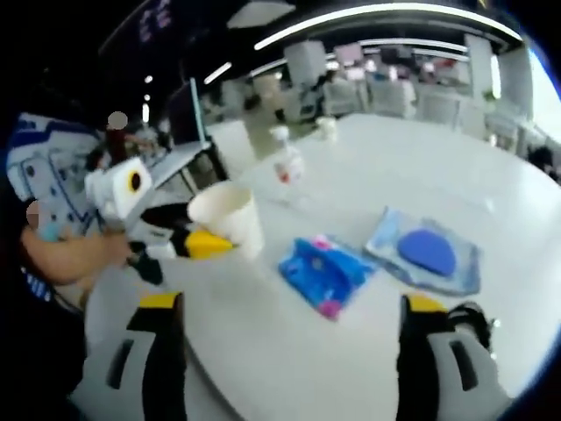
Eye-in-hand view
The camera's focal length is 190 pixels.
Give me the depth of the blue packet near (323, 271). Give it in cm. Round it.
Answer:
Roughly 27 cm from the viewpoint.
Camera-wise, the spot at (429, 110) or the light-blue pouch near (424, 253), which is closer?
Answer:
It's the light-blue pouch near (424, 253).
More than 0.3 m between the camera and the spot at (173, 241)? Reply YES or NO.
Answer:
NO
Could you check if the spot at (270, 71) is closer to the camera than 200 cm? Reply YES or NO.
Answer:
NO
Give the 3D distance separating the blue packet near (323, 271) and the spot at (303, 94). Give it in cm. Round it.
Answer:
Looks like 318 cm.
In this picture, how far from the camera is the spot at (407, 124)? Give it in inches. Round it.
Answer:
Looks like 28 in.
